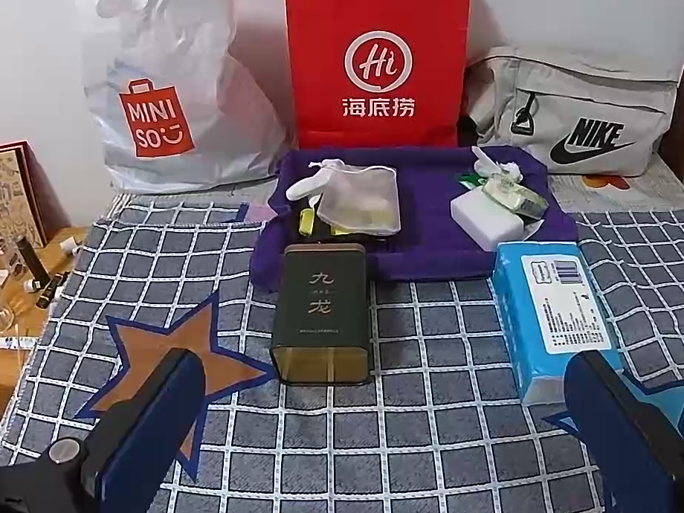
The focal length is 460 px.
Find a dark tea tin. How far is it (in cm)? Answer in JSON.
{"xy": [321, 315], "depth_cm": 36.9}
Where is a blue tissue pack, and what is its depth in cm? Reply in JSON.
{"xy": [555, 313], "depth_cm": 38.1}
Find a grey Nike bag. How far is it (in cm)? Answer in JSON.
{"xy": [578, 120], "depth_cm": 60.1}
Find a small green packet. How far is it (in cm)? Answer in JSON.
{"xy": [514, 197], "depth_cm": 50.0}
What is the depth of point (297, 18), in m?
0.52
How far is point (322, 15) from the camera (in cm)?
51.2
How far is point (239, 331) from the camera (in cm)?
41.6
